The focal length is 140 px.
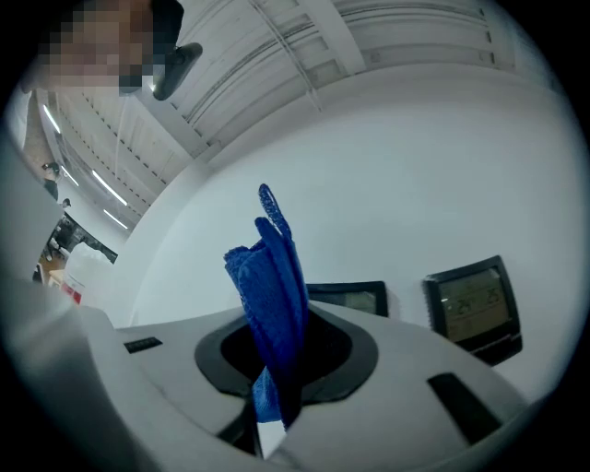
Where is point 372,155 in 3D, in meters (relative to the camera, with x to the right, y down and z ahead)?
(0.147, -0.147, 0.223)

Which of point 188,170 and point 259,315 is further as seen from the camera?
point 188,170

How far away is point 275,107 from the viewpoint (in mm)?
1168

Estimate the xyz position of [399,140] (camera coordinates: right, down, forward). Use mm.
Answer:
(208, -185, 209)

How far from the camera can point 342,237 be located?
16.3 centimetres

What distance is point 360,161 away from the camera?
0.757ft

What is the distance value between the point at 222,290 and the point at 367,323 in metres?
0.241

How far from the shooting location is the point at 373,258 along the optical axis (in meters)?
0.128

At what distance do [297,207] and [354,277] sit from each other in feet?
0.522

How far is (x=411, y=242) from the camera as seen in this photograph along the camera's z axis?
0.374 feet

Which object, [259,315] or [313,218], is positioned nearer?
[259,315]

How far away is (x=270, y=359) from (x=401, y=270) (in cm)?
12.5

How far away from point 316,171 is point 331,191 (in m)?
0.090

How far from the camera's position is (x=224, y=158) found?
1286mm

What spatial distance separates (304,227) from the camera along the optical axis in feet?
0.683

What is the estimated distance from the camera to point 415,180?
148mm

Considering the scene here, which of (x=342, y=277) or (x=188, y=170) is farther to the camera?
(x=188, y=170)

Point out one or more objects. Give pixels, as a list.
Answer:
- cloth (272, 293)
